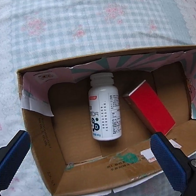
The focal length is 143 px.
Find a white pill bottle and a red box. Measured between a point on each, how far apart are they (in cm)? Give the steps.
White pill bottle: pixel (105, 110), depth ≈ 20.4 cm
Red box: pixel (151, 110), depth ≈ 21.8 cm
Offset in the image plane ≈ 7.8 cm
Depth offset = 21.8 - 20.4 = 1.4 cm
Total distance = sqrt(offset in the image plane^2 + depth offset^2) = sqrt(7.8^2 + 1.4^2) = 7.9 cm
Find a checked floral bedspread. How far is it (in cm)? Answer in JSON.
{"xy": [68, 8], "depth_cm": 25.4}
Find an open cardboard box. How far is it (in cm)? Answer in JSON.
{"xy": [44, 140], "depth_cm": 18.1}
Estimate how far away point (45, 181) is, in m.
0.143
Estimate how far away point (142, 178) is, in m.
0.156
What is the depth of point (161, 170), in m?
0.157
